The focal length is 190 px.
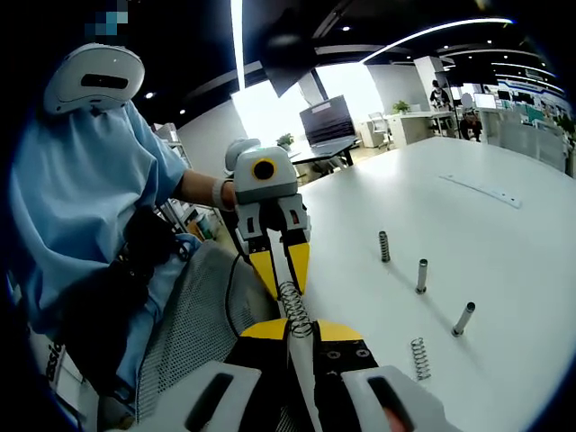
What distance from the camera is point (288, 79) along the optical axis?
2.750 ft

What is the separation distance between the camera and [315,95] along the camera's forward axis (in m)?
3.40

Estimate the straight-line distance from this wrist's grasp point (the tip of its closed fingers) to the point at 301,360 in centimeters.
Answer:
13.9

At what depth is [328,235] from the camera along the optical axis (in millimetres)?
438

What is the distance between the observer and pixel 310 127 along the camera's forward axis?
1.02 m

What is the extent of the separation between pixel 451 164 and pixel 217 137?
4.30 metres

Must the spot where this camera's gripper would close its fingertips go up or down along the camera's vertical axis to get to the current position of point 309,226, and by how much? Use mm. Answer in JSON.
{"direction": "up", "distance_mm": 65}

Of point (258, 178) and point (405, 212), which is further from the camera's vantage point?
point (405, 212)

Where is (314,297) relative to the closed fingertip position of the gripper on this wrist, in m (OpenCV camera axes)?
(0.024, 0.050, 0.173)

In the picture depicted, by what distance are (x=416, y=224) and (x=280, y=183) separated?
0.30m

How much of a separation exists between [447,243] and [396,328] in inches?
7.43

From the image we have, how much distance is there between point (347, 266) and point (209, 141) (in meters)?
4.38

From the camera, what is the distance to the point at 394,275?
26.9cm

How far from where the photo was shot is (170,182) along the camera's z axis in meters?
0.30

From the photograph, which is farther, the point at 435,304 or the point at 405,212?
the point at 405,212

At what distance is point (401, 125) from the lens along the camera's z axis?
278.0 centimetres

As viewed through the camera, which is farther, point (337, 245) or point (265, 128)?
point (265, 128)

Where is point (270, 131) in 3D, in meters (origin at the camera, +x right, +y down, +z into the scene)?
(-0.587, -2.134, 3.747)

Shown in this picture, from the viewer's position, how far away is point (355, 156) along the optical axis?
3.87 meters

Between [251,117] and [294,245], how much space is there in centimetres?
432.7

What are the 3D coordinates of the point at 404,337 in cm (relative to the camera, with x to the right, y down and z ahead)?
(13.3, 13.3, 18.1)

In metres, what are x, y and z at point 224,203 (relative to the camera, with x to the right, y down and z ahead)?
(-0.129, -0.045, 0.317)

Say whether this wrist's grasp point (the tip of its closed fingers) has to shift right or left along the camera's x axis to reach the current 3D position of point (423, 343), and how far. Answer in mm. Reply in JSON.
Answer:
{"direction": "right", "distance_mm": 146}

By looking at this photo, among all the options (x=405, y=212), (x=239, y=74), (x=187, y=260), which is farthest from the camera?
(x=239, y=74)

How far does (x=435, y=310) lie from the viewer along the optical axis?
0.19m

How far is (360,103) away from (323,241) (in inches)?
185.18

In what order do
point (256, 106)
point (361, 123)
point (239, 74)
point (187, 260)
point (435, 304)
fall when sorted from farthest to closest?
point (361, 123), point (256, 106), point (239, 74), point (187, 260), point (435, 304)
